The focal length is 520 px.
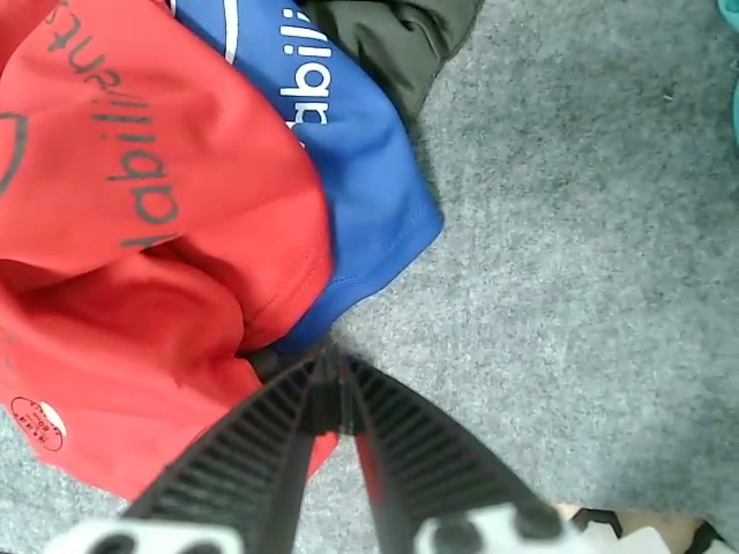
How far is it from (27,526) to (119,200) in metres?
0.259

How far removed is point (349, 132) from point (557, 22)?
0.096 metres

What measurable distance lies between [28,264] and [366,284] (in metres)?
0.130

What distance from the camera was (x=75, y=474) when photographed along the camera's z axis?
269mm

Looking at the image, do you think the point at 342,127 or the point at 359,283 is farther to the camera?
the point at 359,283

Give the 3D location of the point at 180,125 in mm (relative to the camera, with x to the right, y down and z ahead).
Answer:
(-63, -52, 177)

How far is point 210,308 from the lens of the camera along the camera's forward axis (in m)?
0.189

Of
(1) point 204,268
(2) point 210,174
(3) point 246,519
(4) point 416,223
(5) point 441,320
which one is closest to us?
(3) point 246,519

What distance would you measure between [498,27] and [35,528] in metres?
0.364

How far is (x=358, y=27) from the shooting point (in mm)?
204

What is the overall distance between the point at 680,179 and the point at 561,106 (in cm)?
5.8

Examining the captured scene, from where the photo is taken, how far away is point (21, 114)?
152 mm

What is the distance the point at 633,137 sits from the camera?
0.217 metres

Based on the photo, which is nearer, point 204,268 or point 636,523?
point 204,268

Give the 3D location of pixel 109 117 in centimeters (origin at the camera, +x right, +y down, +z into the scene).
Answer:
(-8.1, -5.0, 16.3)

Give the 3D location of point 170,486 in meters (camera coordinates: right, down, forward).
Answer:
(-0.032, 0.034, 0.085)

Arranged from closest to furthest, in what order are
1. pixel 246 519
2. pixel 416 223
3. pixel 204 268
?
pixel 246 519 → pixel 204 268 → pixel 416 223

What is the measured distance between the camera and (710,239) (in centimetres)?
22.0

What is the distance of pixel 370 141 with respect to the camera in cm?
21.0

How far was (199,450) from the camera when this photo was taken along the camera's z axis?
0.093 meters

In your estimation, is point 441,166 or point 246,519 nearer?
point 246,519

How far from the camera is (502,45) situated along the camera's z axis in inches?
8.55

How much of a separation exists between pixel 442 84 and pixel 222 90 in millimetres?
93
